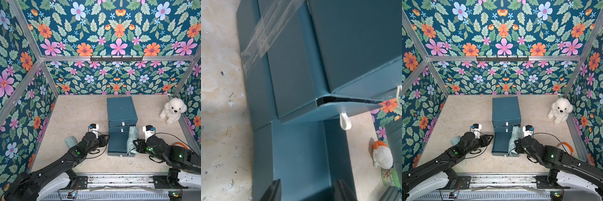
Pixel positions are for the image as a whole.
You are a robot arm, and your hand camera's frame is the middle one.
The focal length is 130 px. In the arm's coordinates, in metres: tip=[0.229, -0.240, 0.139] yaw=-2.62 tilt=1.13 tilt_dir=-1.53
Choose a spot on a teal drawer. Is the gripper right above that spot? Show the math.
Teal drawer: at (301, 153)
Where the gripper would land: (246, 183)
Gap right in the image ≈ 0.089 m
Gap up in the image ≈ 0.048 m
Image right, in the arm's axes = (cos(yaw), sin(yaw)) = (cos(-2.62), sin(-2.62)) = (-0.867, -0.498)
Image up, in the arm's axes = (-sin(yaw), cos(yaw)) = (0.498, -0.867)
Move = gap right × image right + gap up × image up = 0.089 × (-0.867, -0.498) + 0.048 × (0.498, -0.867) = (-0.053, -0.086) m
Goal = tip + move = (0.229, -0.240) + (-0.053, -0.086) = (0.176, -0.326) m
Length of the move = √((-0.053)² + (-0.086)²) = 0.101 m
Lined up (within 0.02 m)? 0.101 ≥ 0.02, so no
